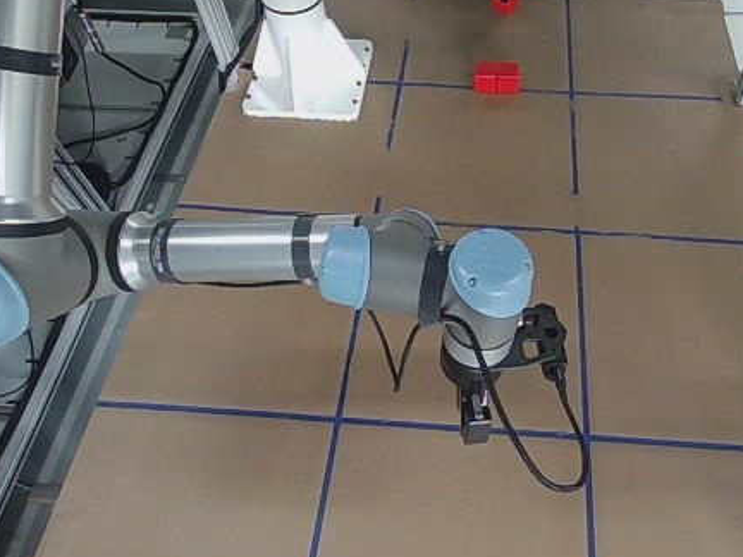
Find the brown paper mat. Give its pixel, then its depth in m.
(312, 487), 0.965 m
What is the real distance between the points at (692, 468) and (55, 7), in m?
1.002
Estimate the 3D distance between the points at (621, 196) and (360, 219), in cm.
73.0
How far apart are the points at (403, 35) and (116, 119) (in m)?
1.452
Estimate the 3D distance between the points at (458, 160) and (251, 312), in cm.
51.8
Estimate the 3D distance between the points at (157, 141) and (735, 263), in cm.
207.0
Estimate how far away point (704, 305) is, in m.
1.146
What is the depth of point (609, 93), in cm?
146.3
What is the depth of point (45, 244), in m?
0.606
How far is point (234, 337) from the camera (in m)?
1.108
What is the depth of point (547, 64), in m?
1.520
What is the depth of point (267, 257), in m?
0.709
